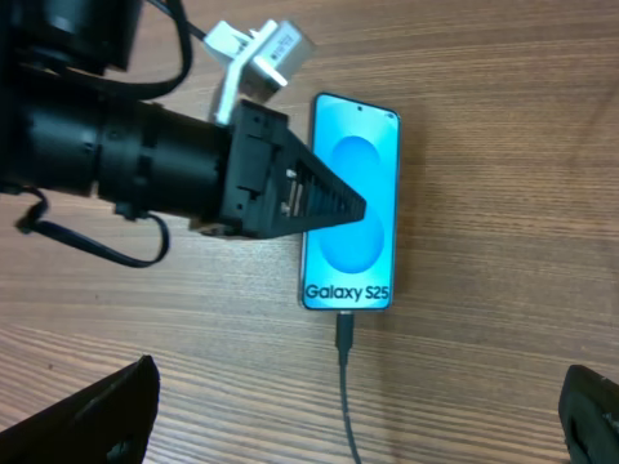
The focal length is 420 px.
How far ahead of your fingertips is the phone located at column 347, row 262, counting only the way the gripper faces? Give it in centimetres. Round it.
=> Approximately 17 centimetres.
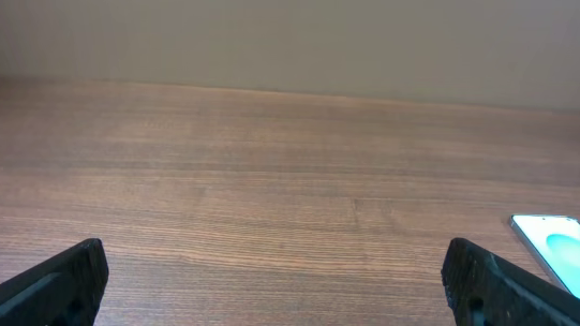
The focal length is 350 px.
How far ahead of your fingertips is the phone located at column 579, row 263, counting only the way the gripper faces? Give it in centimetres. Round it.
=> Approximately 16 centimetres.
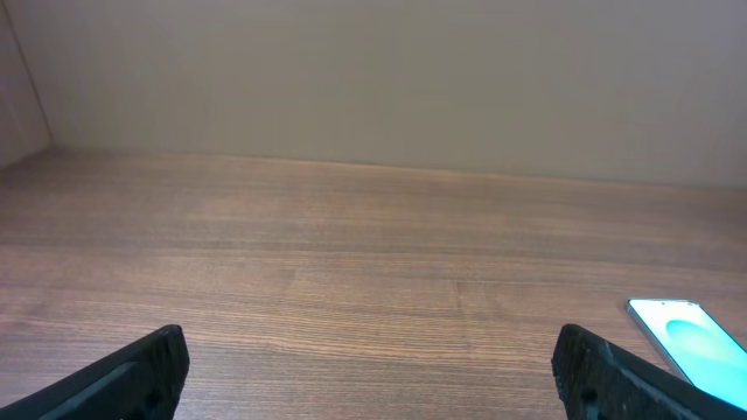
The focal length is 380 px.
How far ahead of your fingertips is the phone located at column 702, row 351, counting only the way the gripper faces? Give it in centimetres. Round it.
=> Approximately 16 centimetres.
